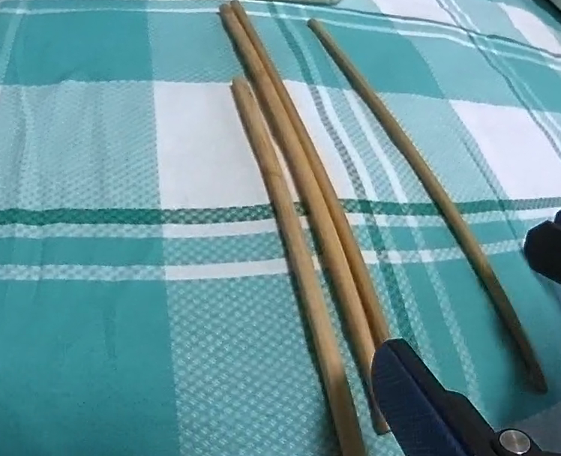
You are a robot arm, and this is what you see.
<question>I'd like the distance from the camera to the spot at (x=519, y=99).</question>
<answer>around 28.6 cm</answer>
<question>Which of these two is further from the camera: the spot at (x=553, y=71), the spot at (x=288, y=141)?</question>
<answer>the spot at (x=553, y=71)</answer>
<question>Find the distance between the spot at (x=538, y=116) and the teal-and-white checked tablecloth at (x=48, y=133).</question>
<answer>around 29.8 cm</answer>
<question>Give the 3D distance separating the spot at (x=455, y=430) and the spot at (x=553, y=71).</question>
<answer>around 38.1 cm</answer>
<question>Guess how far the teal-and-white checked tablecloth at (x=48, y=133) is from the lens.</question>
<answer>around 16.5 cm</answer>
